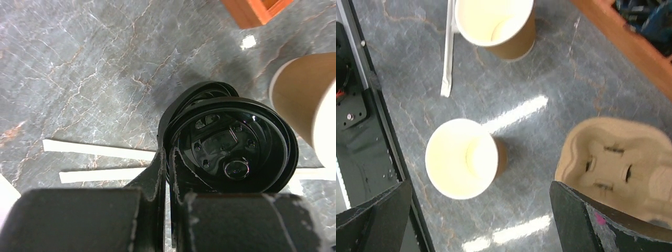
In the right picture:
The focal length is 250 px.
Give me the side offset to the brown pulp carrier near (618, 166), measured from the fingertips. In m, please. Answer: Right 0.160 m.
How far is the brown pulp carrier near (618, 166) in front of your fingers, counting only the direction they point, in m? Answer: ~0.095 m.
